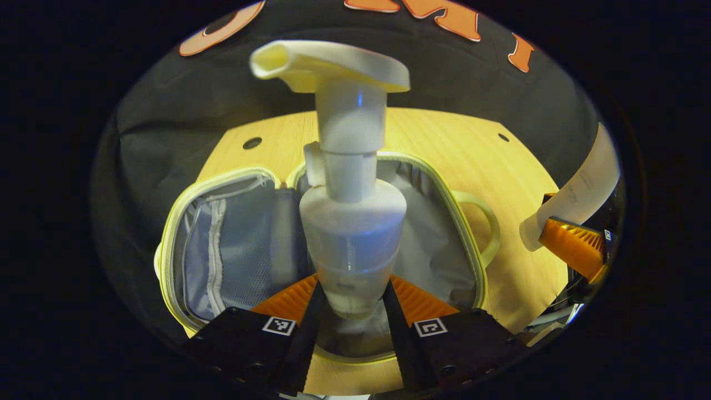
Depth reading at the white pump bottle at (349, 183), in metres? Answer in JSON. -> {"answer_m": 0.074}
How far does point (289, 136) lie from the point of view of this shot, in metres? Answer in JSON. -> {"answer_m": 0.417}
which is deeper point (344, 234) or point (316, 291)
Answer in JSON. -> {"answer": "point (316, 291)"}
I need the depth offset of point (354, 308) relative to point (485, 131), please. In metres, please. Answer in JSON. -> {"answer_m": -0.351}
